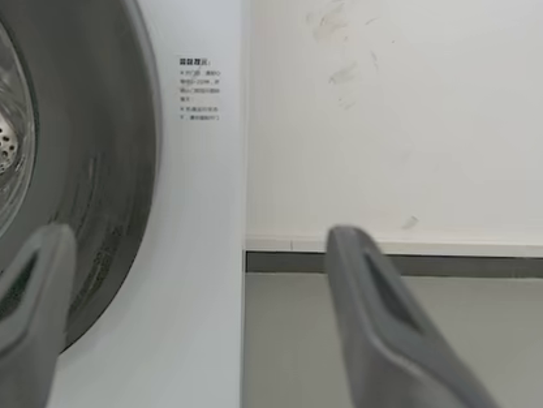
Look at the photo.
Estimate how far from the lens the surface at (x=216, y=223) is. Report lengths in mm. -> 509 mm
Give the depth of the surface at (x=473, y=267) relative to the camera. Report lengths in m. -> 1.209 m
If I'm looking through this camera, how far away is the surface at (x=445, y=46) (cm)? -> 106.2 cm
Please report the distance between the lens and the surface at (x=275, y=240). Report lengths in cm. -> 120.2 cm
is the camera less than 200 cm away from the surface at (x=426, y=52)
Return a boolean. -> true
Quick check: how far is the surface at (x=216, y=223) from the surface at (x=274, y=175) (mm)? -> 647 mm
